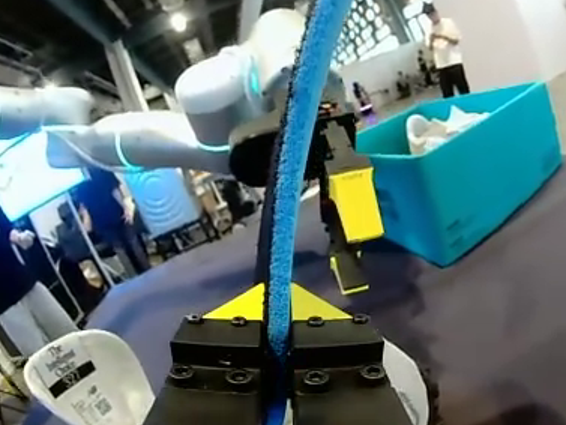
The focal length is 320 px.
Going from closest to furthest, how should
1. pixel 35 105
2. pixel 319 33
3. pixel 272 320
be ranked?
1. pixel 319 33
2. pixel 272 320
3. pixel 35 105

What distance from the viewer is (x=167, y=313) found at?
0.548 m

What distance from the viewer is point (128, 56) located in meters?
5.425

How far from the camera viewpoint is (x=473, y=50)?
4354 mm

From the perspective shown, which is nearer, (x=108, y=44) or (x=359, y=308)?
(x=359, y=308)

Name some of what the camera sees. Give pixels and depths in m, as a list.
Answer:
- shoe [84,386]: 0.141 m

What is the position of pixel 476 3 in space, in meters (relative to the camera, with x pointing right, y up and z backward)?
(3.371, 3.407, -3.758)

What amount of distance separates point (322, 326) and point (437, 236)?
28.7 centimetres

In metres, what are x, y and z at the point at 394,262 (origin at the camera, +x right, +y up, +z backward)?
(0.146, -0.068, -0.399)

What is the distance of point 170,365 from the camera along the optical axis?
1.230ft

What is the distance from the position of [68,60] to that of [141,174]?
4546 mm

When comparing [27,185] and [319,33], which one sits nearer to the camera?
[319,33]

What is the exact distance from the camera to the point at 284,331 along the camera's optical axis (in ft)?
0.292

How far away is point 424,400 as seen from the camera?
0.139 meters

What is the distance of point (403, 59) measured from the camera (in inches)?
234.40

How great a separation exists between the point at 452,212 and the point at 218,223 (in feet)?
12.940

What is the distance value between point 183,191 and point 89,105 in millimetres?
2850

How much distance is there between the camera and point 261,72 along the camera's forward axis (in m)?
0.343
